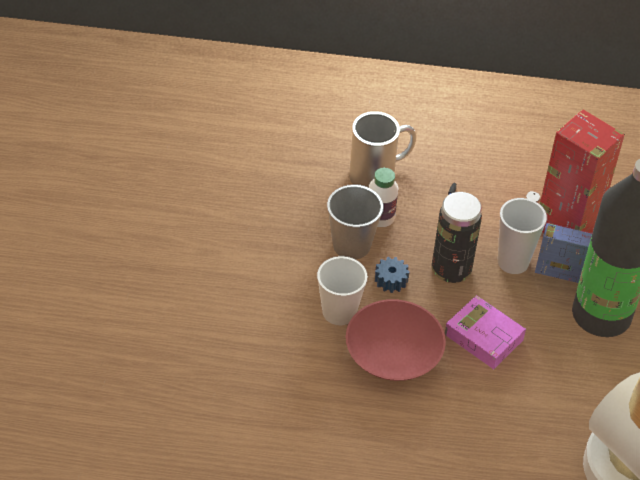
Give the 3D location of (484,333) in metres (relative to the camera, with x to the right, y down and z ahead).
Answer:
(0.232, 0.132, 2.054)

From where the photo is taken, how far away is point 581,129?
207.2 cm

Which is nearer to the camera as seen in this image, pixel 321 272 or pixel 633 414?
pixel 633 414

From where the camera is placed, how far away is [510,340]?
2047 millimetres

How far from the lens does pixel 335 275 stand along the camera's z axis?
2.08 meters

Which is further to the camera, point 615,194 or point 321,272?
point 321,272

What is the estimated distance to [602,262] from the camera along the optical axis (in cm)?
198.5

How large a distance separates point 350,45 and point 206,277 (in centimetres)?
62.4

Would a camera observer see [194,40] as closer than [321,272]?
No

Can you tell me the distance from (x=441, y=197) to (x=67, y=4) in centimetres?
79.1

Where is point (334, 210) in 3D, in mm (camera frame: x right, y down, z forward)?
(21, -44, 2152)

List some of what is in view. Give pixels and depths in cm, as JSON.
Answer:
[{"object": "gear", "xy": [391, 274], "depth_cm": 212.3}]

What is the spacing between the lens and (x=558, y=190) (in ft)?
7.01

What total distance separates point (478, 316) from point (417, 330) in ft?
0.29

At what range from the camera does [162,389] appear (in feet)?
6.58

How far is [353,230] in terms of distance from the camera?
210.2 centimetres

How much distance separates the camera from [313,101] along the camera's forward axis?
93.86 inches

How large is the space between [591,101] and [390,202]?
0.45m
